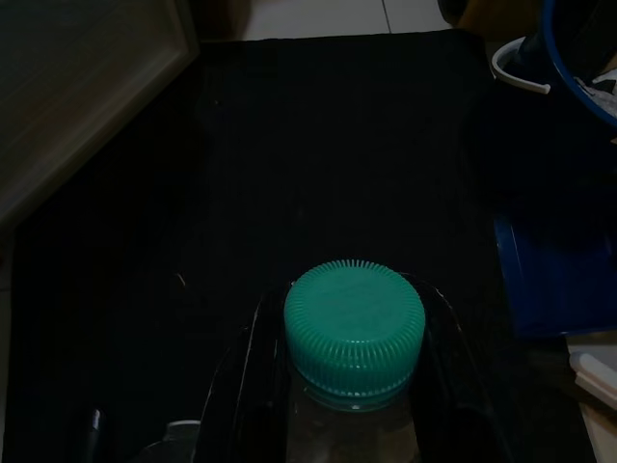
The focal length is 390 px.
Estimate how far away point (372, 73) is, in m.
0.832
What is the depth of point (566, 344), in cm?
66.7
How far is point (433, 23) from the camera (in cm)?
87.8
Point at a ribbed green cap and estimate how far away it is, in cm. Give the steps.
Position in the image: (355, 329)
Edge pixels: (285, 336), (422, 336)
Size in the image = 422 − 285 = 137 px
Real size ≈ 2.4 cm
Distance = focal length × real size ÷ size in the image = 390 × 2.4 ÷ 137 = 6.8 cm
